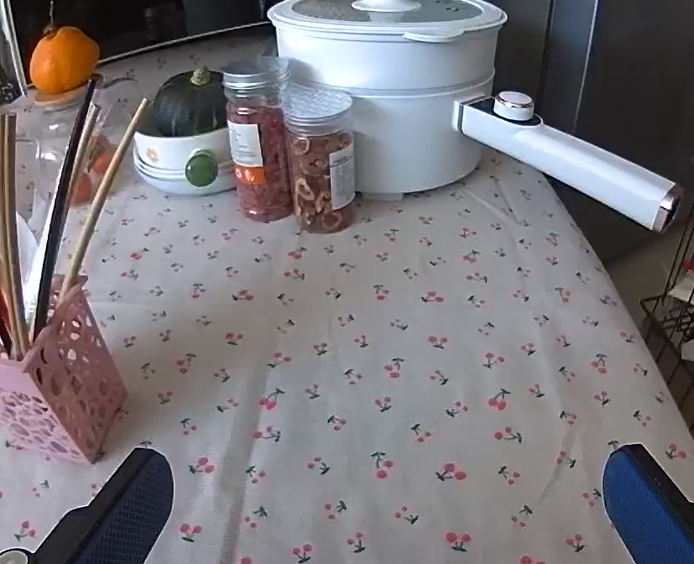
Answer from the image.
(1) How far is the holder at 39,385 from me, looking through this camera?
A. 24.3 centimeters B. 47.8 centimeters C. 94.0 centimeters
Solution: A
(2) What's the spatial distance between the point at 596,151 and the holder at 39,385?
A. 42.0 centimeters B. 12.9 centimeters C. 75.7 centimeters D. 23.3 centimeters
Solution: A
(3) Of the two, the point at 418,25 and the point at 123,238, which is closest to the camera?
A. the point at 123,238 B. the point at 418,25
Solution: B
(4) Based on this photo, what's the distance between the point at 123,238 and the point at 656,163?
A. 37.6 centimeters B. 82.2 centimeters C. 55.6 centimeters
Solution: B
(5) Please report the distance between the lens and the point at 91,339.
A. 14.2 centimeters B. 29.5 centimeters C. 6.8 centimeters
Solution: B
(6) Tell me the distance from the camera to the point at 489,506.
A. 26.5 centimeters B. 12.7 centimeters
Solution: A
